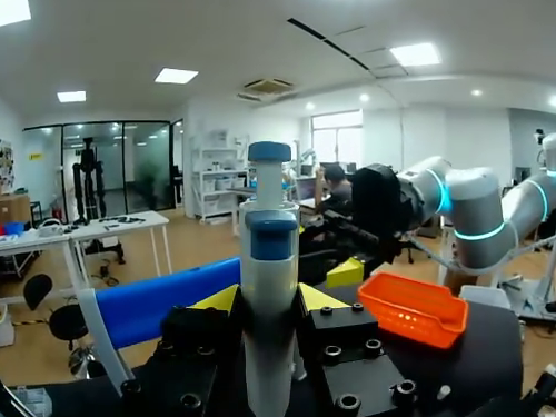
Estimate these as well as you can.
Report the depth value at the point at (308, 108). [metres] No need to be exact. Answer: 5.4 m
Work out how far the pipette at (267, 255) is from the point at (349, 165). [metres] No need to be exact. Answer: 5.8 m
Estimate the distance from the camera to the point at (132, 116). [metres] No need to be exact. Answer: 4.5 m
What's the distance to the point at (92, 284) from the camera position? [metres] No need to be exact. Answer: 1.9 m
